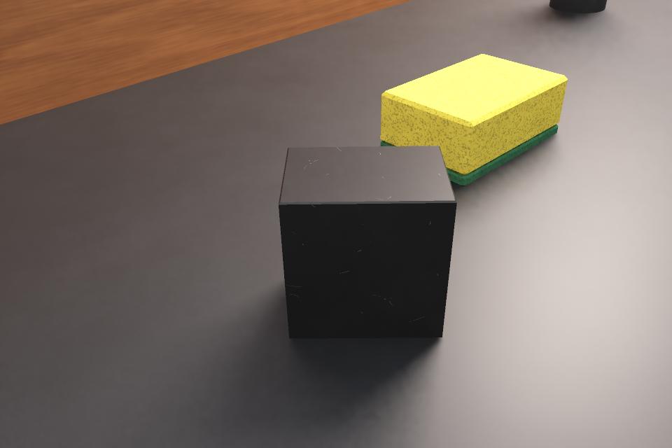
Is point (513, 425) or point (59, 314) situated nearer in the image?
point (513, 425)

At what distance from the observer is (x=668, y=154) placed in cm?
35.4

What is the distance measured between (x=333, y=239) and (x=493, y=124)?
5.99 inches

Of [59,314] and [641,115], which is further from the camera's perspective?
[641,115]

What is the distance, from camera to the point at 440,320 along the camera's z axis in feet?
0.742

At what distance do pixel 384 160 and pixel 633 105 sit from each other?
27.3cm

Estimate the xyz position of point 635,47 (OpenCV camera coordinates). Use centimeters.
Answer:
(25.5, -14.9, 51.7)

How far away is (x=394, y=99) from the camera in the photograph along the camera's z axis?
13.29 inches

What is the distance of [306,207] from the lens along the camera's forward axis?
0.199m

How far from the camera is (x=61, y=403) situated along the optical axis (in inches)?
8.19

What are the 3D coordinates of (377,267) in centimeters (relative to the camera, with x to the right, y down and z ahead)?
(1.5, 1.5, 21.3)

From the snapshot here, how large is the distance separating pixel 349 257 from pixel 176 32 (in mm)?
465

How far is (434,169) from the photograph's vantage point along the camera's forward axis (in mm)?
216

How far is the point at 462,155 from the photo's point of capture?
0.317m

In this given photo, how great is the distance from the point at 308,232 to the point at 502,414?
8.8 centimetres

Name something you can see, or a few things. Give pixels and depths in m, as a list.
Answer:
- sponge (474, 113): 0.315 m

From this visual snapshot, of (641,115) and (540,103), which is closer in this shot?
(540,103)

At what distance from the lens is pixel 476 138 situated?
0.314 metres
